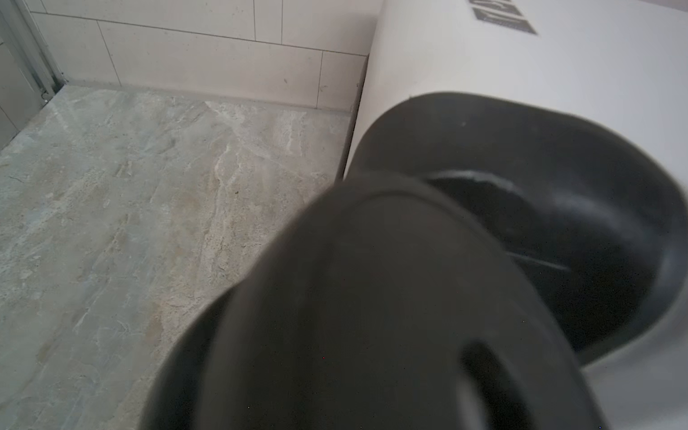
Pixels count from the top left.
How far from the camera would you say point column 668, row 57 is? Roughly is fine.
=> 16cm
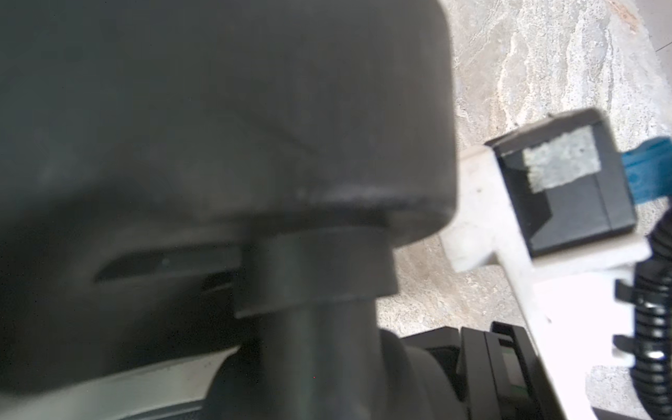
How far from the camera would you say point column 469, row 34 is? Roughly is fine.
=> 34cm
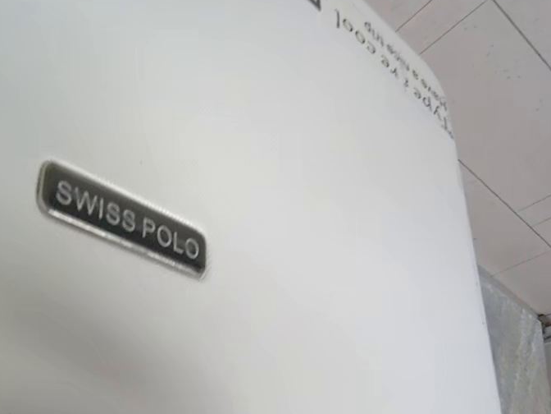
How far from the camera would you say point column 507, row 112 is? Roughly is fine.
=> 71cm
